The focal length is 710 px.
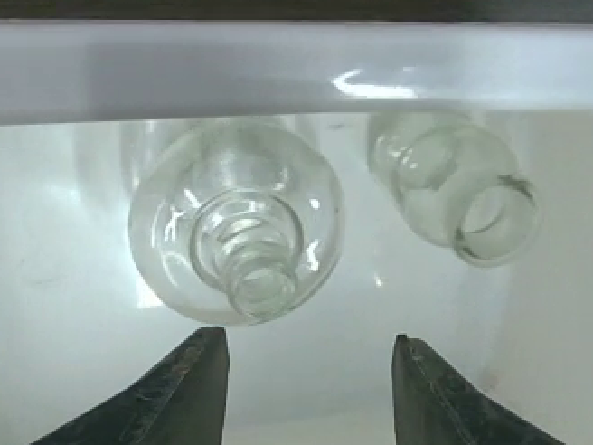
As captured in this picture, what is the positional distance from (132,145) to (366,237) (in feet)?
0.36

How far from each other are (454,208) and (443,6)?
0.10m

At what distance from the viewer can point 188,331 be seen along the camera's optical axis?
321 millimetres

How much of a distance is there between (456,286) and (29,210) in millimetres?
197

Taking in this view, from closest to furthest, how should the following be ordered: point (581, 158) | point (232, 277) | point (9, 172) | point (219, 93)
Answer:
point (219, 93) < point (232, 277) < point (9, 172) < point (581, 158)

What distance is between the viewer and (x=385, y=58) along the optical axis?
11.2 centimetres

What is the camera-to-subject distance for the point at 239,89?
4.30 inches

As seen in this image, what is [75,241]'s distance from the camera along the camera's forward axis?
11.54 inches

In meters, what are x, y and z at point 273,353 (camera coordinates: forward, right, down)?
(0.336, -0.011, 0.063)

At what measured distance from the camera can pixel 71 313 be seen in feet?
1.00

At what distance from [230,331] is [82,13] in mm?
148

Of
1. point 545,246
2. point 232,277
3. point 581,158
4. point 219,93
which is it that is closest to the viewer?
point 219,93

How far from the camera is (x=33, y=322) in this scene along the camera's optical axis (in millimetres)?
304

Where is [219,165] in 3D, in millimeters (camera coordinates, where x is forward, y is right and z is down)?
(250, -27, -20)

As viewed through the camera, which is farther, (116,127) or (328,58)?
(116,127)

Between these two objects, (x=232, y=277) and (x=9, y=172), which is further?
(x=9, y=172)

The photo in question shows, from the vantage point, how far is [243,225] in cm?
23.6

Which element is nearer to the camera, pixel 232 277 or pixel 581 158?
pixel 232 277

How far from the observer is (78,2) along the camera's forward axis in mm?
262

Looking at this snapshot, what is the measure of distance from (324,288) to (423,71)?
0.720 feet

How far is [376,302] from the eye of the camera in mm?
336

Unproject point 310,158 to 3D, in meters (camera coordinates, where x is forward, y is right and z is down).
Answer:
(0.252, 0.005, -0.022)
